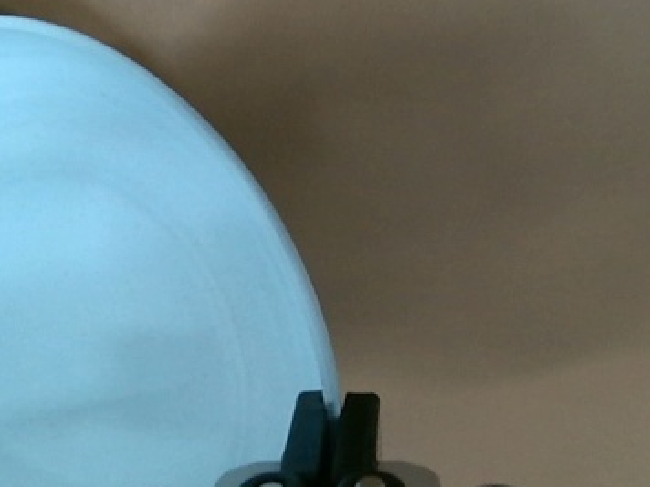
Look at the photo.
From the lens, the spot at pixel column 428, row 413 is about 34.0 cm away.
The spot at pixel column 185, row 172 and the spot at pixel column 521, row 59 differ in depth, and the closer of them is the spot at pixel column 185, row 172.
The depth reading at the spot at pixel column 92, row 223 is 21.6 cm.
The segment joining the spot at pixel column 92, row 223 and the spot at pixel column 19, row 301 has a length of 4.1 cm.
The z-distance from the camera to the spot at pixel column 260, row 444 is 20.5 cm.
